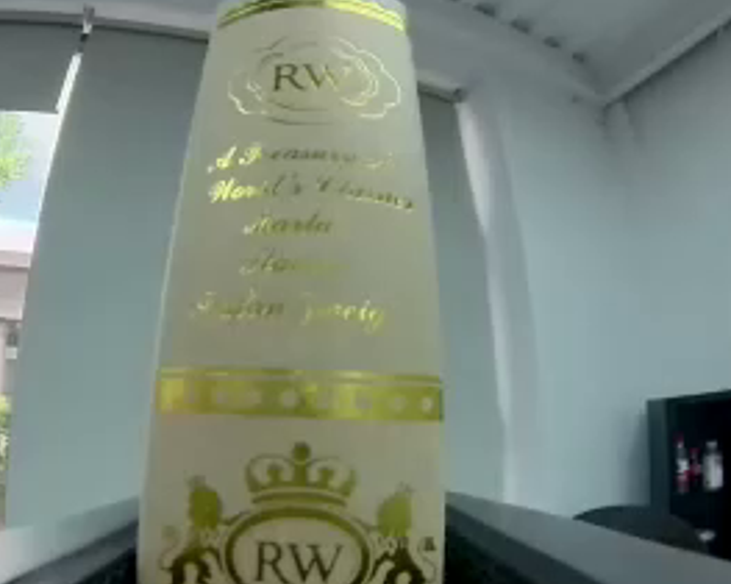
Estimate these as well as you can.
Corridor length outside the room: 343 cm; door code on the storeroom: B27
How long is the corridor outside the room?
The corridor outside the room is 343 cm long.

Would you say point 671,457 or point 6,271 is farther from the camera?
Point 671,457

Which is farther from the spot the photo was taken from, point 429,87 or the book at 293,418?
Point 429,87

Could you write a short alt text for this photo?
A pale, book-like object with gold lettering and a crest held upright in a room with grey window blinds.

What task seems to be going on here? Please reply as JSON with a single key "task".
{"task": "holding up a pale object with gold lettering in front of the camera"}

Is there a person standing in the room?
No, nobody is visible.

